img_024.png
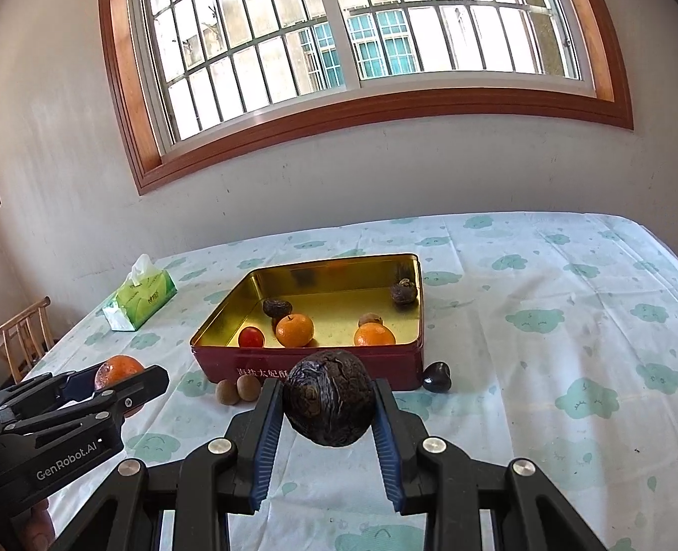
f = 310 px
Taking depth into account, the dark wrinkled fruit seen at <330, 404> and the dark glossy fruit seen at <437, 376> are 168 millimetres apart.
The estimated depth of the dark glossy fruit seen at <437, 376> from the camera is 238 millimetres.
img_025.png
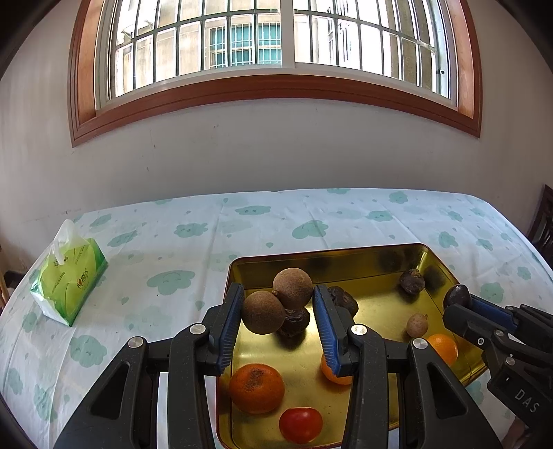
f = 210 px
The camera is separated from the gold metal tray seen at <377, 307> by 211 millimetres.
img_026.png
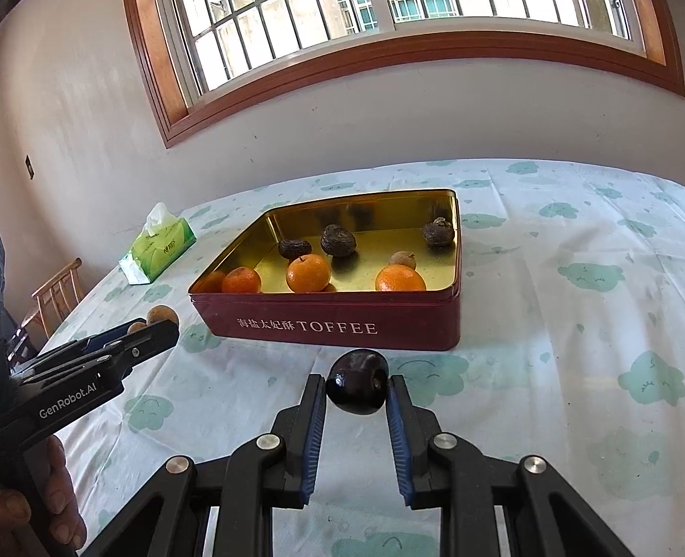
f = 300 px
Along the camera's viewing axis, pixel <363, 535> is 111 millimetres out.
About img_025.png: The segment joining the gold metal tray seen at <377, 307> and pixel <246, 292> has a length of 150 millimetres.
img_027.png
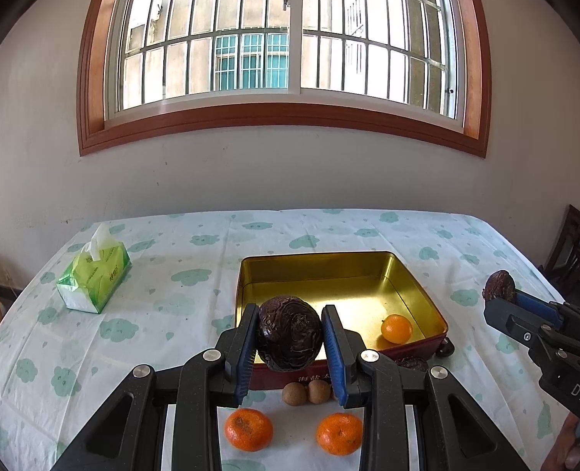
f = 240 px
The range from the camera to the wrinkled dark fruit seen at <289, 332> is 97 millimetres.
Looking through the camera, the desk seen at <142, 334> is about 249 millimetres away.
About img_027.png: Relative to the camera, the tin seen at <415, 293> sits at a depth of 288 millimetres.
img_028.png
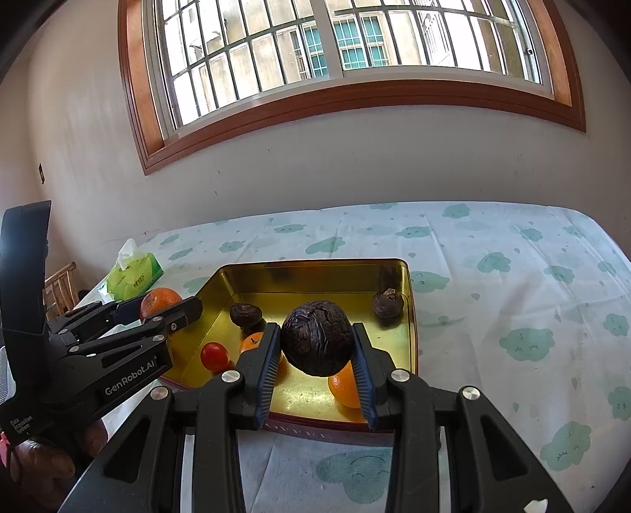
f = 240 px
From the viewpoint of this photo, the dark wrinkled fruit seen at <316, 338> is 101 millimetres away.
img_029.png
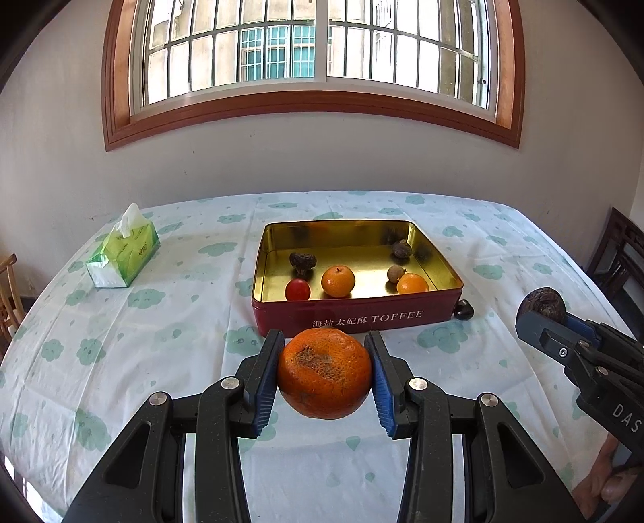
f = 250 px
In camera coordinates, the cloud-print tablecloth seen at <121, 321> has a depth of 253 millimetres.
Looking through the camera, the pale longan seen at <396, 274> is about 325 millimetres away.
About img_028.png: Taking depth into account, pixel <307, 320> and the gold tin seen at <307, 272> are 184 millimetres apart.
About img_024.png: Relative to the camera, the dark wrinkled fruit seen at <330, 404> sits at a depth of 98 millimetres.
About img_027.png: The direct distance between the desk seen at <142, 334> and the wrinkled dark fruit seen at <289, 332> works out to 263 millimetres.
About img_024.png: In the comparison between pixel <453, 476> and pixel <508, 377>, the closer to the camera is pixel <453, 476>.
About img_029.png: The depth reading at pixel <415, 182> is 759 millimetres.
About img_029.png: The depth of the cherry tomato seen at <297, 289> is 285 millimetres.
